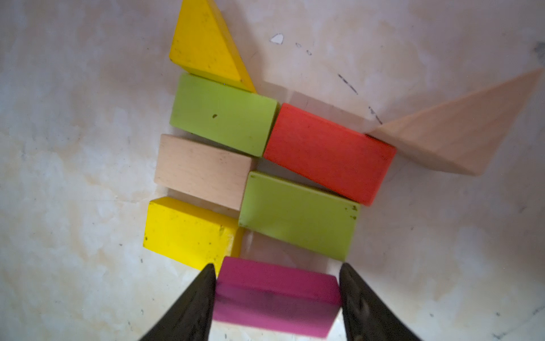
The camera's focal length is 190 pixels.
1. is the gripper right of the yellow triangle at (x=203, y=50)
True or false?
True.
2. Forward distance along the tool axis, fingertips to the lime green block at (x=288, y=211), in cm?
2.2 centimeters ahead.
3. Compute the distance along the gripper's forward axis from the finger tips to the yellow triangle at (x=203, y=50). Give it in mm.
45 millimeters.
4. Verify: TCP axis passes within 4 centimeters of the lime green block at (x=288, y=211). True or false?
True.
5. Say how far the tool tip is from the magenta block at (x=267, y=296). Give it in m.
approx 0.009 meters
